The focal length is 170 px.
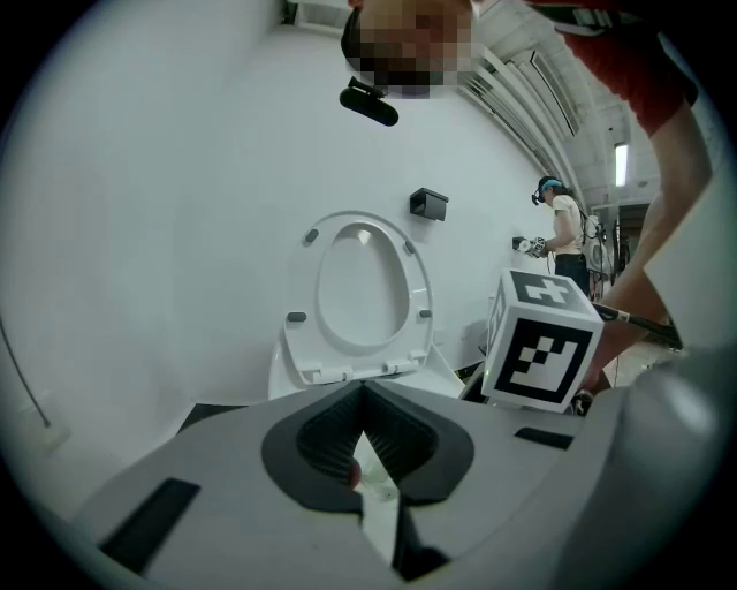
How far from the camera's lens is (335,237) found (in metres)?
0.399

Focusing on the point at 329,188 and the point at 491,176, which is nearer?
the point at 329,188

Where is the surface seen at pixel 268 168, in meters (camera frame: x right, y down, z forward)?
(-0.399, -0.512, 0.547)

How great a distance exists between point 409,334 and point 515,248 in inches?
60.85

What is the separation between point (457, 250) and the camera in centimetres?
95.3

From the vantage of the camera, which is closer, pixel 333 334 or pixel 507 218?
pixel 333 334

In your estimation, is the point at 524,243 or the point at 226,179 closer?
the point at 226,179

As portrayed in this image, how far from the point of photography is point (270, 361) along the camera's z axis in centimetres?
62.4

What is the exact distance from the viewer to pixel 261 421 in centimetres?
5.7

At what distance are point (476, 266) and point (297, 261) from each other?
43.56 inches

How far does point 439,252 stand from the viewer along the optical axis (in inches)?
35.35

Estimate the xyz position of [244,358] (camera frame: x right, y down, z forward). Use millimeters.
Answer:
(-494, 251, 585)

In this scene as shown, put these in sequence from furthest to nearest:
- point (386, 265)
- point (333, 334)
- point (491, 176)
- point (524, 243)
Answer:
point (524, 243)
point (491, 176)
point (386, 265)
point (333, 334)

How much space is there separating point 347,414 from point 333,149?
91.7cm

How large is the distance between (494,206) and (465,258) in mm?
594

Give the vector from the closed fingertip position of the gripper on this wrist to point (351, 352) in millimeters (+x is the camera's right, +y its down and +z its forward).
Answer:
(-45, 69, 260)

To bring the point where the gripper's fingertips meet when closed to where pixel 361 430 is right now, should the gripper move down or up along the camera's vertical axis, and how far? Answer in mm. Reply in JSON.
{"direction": "down", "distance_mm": 36}

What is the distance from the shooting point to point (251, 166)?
0.518m

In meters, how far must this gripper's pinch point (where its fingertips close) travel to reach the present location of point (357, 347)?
0.265

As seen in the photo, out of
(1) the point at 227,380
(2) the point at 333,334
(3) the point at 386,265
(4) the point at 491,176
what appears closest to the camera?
(2) the point at 333,334

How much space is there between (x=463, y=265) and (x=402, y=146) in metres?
0.768

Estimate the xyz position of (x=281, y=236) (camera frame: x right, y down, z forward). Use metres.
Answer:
(-0.333, -0.228, 0.605)

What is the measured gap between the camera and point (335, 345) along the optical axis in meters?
0.357

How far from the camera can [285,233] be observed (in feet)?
1.995

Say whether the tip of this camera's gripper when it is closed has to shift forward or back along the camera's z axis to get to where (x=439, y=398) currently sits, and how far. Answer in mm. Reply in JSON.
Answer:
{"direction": "back", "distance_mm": 29}

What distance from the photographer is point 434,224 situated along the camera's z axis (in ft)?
2.850

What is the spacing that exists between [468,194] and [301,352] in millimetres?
1281
